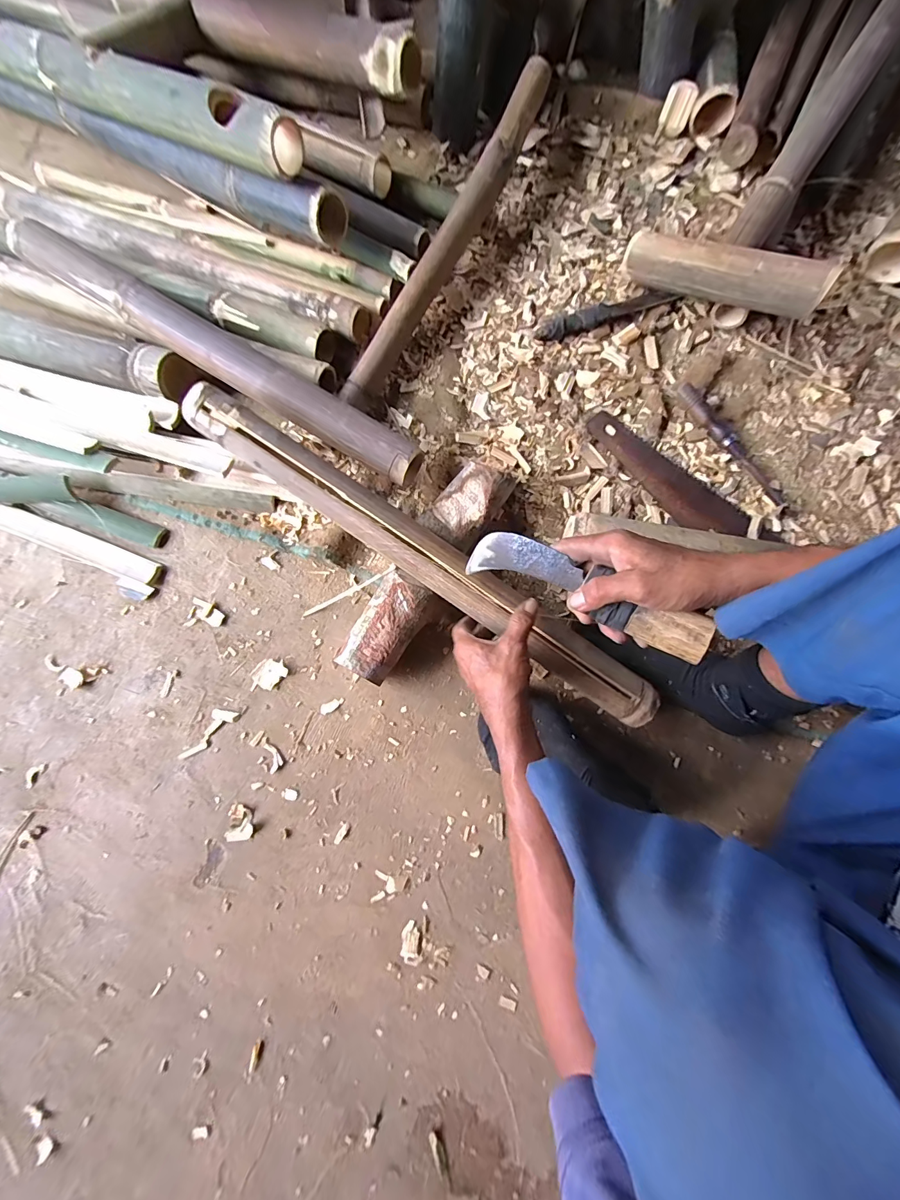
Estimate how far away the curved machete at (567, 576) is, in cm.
40.7
